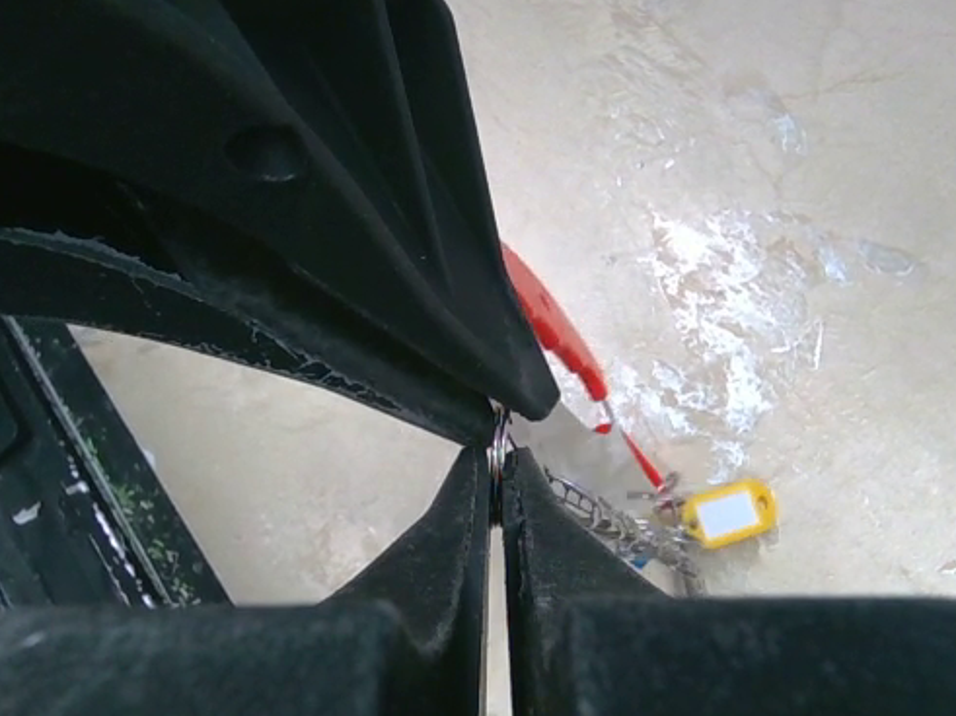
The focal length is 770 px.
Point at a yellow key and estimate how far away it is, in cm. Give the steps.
Location: (731, 514)
Edges: (685, 528), (774, 499)
Span in pixels = √((774 − 685)² + (528 − 499)²) = 94 px
Physical span ≈ 3.9 cm
Depth = focal length × physical span ÷ span in pixels = 770 × 3.9 ÷ 94 = 31.9 cm
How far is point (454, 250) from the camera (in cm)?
13.3
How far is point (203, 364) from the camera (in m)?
0.389
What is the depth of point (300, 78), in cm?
11.1
